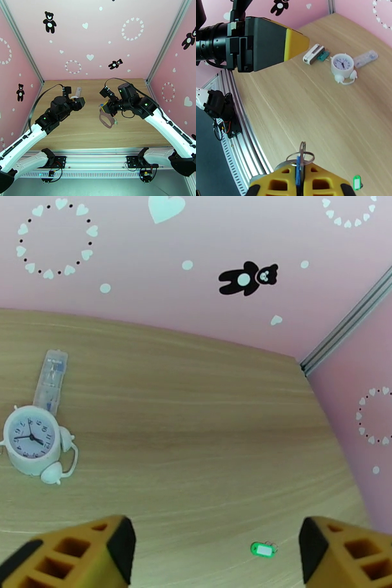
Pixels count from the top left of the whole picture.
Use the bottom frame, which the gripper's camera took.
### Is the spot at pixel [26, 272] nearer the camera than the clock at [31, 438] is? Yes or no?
no

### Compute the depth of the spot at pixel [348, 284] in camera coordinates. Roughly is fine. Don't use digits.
twenty-five inches

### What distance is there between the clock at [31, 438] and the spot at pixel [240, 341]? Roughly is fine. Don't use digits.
twenty-three inches

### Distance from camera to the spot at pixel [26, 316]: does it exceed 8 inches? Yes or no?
yes

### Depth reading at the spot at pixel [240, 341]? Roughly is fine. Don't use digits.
twenty-nine inches

